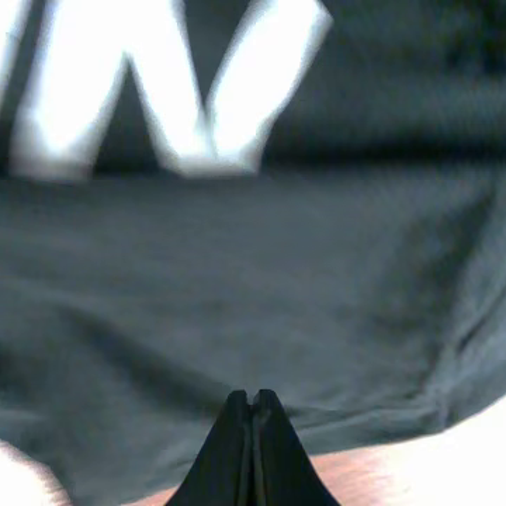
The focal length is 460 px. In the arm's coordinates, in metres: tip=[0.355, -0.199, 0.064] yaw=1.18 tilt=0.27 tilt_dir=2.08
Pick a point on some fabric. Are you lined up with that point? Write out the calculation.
Fabric: at (463, 224)
Going straight down, the gripper lands at: (219, 292)
Offset right in the picture ≈ 0.096 m
Offset up in the picture ≈ 0.024 m
Picture right, in the arm's axes = (cos(yaw), sin(yaw)) = (cos(1.18), sin(1.18)) = (0.381, 0.925)
Picture up, in the arm's axes = (-sin(yaw), cos(yaw)) = (-0.925, 0.381)
Move = offset right × picture right + offset up × picture up = 0.096 × (0.381, 0.925) + 0.024 × (-0.925, 0.381) = (0.014, 0.098) m
Goal = tip + move = (0.355, -0.199) + (0.014, 0.098) = (0.369, -0.101) m
Length of the move = √(0.014² + 0.098²) = 0.099 m
Lined up (within 0.02 m)? 0.099 ≥ 0.02, so no
